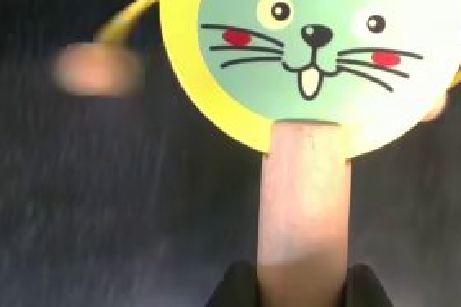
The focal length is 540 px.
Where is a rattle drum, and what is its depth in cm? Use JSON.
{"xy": [316, 4], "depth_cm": 7.6}
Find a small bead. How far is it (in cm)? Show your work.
Location: (87, 69)
Edge pixels: (54, 70), (143, 70)
Size in pixels = 143 − 54 = 89 px
True size ≈ 4.0 cm
Distance = focal length × true size / size in pixels = 540 × 4.0 / 89 = 24.3 cm
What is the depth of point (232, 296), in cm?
8.1
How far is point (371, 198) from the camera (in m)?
0.253
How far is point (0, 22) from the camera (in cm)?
24.6
